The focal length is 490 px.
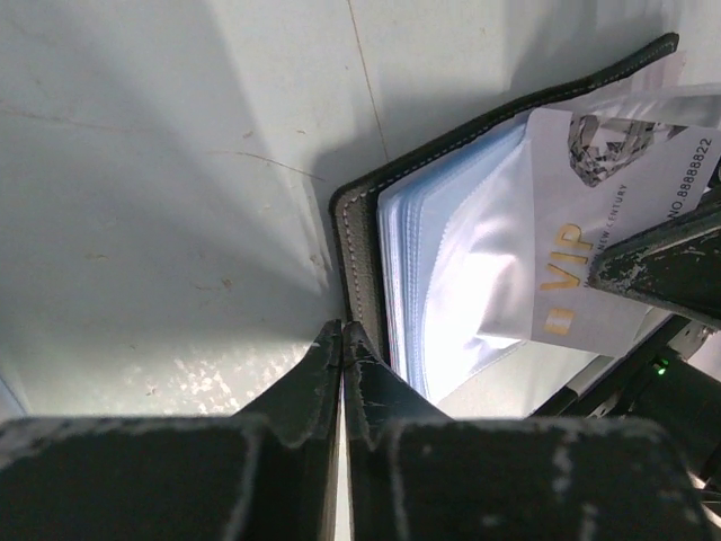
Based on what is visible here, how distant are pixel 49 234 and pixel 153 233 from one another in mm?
20

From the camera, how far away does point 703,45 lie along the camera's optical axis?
0.208 meters

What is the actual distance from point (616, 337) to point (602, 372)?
16.3 cm

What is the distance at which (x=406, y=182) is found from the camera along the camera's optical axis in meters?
0.132

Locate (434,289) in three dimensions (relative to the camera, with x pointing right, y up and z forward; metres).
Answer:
(0.023, -0.006, 0.153)

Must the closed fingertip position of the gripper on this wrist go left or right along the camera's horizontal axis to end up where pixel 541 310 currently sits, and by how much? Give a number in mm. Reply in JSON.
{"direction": "right", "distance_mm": 74}

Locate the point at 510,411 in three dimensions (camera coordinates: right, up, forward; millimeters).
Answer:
(83, -78, 268)

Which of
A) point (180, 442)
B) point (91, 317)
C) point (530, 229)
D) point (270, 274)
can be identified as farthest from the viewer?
point (530, 229)

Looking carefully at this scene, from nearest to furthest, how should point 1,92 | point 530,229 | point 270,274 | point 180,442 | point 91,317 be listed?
1. point 180,442
2. point 1,92
3. point 91,317
4. point 270,274
5. point 530,229

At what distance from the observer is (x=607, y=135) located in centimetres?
14.9

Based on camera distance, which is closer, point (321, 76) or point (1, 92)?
point (1, 92)

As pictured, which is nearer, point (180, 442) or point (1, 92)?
point (180, 442)

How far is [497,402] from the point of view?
0.827 ft

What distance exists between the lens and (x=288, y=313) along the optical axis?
138 millimetres

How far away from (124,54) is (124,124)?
0.012 m

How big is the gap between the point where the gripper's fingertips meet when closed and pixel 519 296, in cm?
7.2

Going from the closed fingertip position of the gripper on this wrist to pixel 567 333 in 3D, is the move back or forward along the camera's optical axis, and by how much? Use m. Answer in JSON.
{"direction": "forward", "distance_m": 0.036}

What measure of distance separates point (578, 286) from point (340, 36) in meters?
0.121

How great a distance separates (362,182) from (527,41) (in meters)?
0.069

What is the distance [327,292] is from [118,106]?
75 millimetres

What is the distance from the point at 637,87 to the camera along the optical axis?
17.9 centimetres

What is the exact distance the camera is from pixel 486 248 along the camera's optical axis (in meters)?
0.161

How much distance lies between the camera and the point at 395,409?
0.267 feet

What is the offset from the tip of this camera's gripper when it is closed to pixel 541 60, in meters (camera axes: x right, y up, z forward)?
(0.062, 0.085, 0.002)

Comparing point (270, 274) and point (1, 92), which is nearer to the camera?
point (1, 92)

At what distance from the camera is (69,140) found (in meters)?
0.087

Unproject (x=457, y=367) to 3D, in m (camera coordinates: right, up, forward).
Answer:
(0.036, -0.036, 0.182)
